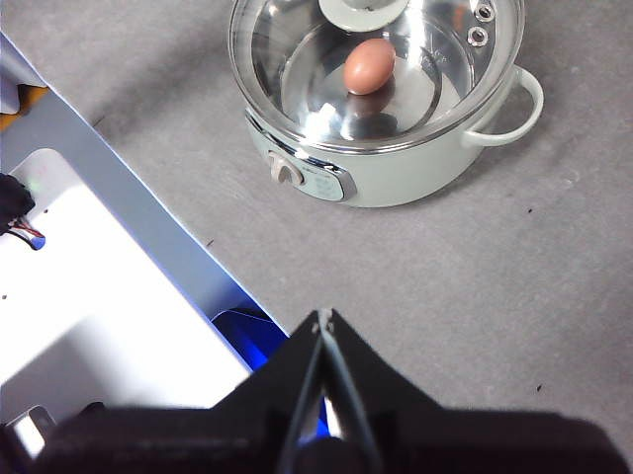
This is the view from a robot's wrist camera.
**Question:** Would panning the wrist camera slightly left bring the lid nearer the image centre?
**Answer:** No.

**Question:** For someone being photographed and looking back at this camera, is the lid on their left or right?
**Answer:** Left.

